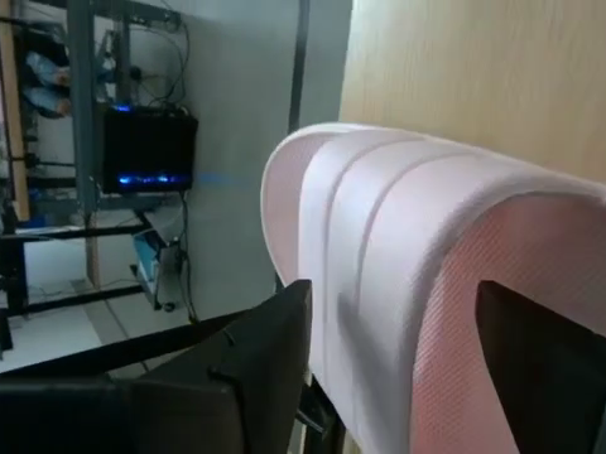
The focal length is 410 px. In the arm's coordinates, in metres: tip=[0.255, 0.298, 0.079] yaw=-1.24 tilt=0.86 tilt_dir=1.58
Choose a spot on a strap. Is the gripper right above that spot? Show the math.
Strap: pixel (463, 215)
Going straight down, the gripper lands at: (402, 301)
Error right in the picture ≈ 0.020 m
Error up in the picture ≈ 0.024 m
Picture right, in the arm's axes = (cos(yaw), sin(yaw)) = (cos(-1.24), sin(-1.24)) = (0.325, -0.946)
Picture up, in the arm's axes = (-sin(yaw), cos(yaw)) = (0.946, 0.325)
Move = error right · picture right + error up · picture up = 0.020 · (0.325, -0.946) + 0.024 · (0.946, 0.325) = (0.029, -0.011) m
Target = tip + move = (0.255, 0.298) + (0.029, -0.011) = (0.284, 0.287) m
Distance to move = √(0.029² + (-0.011)²) = 0.031 m
Lined up (within 0.02 m)? 0.031 ≥ 0.02, so no
